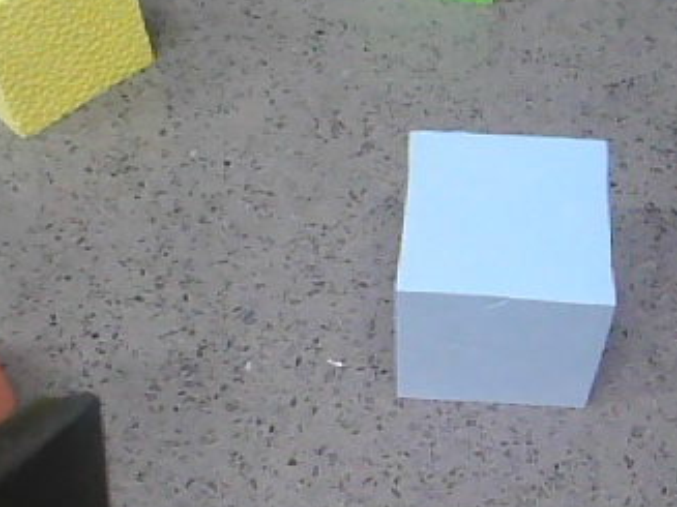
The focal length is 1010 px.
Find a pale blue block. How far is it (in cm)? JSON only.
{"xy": [506, 265], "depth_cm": 27.6}
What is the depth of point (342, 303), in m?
0.340
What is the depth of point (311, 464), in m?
0.305
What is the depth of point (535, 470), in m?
0.305
